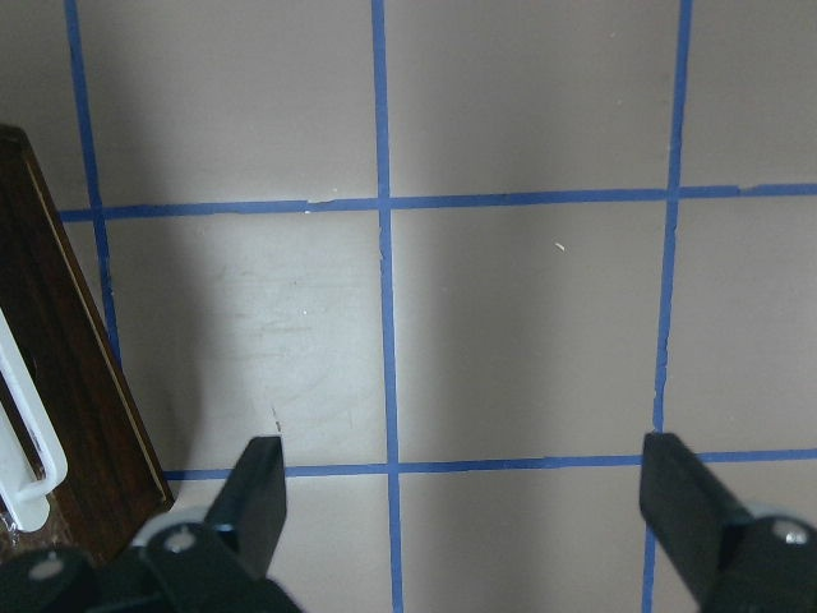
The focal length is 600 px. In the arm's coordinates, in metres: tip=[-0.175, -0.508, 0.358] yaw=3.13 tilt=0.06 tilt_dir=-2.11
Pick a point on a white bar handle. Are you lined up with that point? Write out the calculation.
White bar handle: pixel (23, 492)
Going straight down, the gripper lands at: (430, 287)
Error right in the image ≈ -0.245 m
Error up in the image ≈ -0.096 m
Image right, in the arm's axes = (cos(yaw), sin(yaw)) = (cos(3.13), sin(3.13)) = (-1.000, 0.012)
Image up, in the arm's axes = (-sin(yaw), cos(yaw)) = (-0.012, -1.000)
Move = error right × image right + error up × image up = -0.245 × (-1.000, 0.012) + (-0.096) × (-0.012, -1.000) = (0.246, 0.093) m
Target = tip + move = (-0.175, -0.508) + (0.246, 0.093) = (0.071, -0.415) m
Length of the move = √(0.246² + 0.093²) = 0.263 m
Lined up (within 0.02 m)? 0.263 ≥ 0.02, so no
